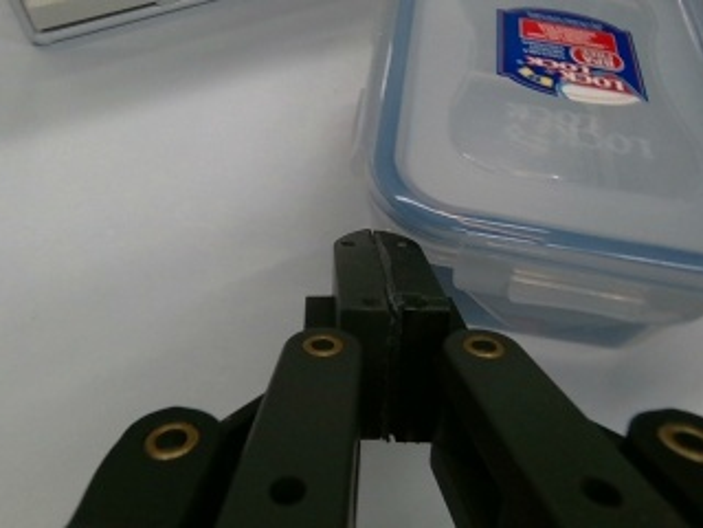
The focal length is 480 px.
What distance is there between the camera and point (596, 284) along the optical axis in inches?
4.43

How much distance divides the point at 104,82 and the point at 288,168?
8.2cm

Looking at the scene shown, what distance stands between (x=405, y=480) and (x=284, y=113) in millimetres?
132

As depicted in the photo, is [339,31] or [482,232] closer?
[482,232]

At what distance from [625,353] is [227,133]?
147mm

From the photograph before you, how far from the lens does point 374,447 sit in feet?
0.391

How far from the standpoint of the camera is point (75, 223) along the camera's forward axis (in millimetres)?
143

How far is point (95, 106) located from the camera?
0.169 metres

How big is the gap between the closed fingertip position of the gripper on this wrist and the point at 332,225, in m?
0.047

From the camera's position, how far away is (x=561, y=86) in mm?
127

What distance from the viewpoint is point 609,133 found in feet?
0.398

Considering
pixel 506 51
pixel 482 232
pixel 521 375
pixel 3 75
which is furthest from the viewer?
pixel 3 75

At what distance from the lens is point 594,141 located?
119 millimetres

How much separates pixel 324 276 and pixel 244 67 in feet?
0.331

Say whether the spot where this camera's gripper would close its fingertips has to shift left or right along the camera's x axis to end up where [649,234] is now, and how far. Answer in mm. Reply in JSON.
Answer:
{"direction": "right", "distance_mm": 62}

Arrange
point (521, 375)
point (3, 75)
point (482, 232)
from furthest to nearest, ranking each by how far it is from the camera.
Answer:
point (3, 75) → point (482, 232) → point (521, 375)

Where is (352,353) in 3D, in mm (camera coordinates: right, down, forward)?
(0, 13, 69)

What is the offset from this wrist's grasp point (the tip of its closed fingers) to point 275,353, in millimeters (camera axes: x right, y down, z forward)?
(-25, 22, 18)

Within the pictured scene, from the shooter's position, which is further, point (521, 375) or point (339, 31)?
point (339, 31)

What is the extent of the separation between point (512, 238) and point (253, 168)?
9.4cm

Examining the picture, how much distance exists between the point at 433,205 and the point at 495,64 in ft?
0.190

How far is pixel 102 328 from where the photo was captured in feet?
0.419

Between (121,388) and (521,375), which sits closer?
(521,375)

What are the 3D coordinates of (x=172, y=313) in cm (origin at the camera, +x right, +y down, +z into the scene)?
(-5.1, 1.4, 13.3)

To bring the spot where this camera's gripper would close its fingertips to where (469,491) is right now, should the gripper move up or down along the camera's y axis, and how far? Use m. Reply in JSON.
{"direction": "down", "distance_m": 0.030}

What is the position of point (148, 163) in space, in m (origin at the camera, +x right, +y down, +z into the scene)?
(-0.069, -0.034, 0.159)

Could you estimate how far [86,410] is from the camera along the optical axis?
117mm
